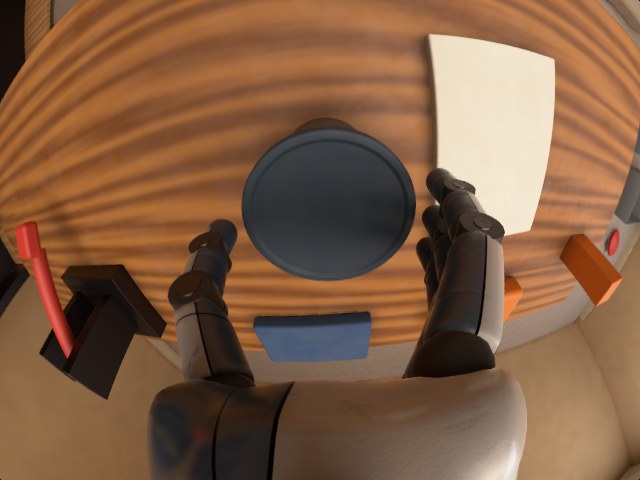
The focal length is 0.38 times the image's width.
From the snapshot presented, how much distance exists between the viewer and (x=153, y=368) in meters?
1.80

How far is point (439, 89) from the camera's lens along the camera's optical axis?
17.4 centimetres

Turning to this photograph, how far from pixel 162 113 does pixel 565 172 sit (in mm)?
546

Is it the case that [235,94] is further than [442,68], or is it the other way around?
[235,94]

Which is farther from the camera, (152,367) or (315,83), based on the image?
(152,367)

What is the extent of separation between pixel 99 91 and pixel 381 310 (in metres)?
0.53

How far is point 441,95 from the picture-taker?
0.18 m

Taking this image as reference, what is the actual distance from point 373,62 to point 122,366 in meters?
2.52

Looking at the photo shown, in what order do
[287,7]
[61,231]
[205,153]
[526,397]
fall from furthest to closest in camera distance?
[526,397] → [61,231] → [205,153] → [287,7]

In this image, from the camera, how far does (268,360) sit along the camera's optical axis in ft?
6.88

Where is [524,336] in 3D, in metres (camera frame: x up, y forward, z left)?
(-1.258, 2.156, -2.666)

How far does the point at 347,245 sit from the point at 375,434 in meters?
0.13

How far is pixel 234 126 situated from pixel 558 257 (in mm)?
609

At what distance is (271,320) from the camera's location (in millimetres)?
384

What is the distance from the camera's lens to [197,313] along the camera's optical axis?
0.08 meters

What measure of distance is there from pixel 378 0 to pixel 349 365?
2501mm

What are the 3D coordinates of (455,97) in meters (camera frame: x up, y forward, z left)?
(0.136, 0.176, -0.129)

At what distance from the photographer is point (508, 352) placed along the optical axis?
2.28 metres

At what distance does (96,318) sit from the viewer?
27.8cm

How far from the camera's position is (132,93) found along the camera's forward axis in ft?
0.57

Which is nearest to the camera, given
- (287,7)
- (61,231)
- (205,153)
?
(287,7)

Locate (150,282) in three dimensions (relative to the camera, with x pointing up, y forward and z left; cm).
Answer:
(-7.7, 35.6, 30.6)

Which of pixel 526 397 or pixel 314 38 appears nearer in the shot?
pixel 314 38
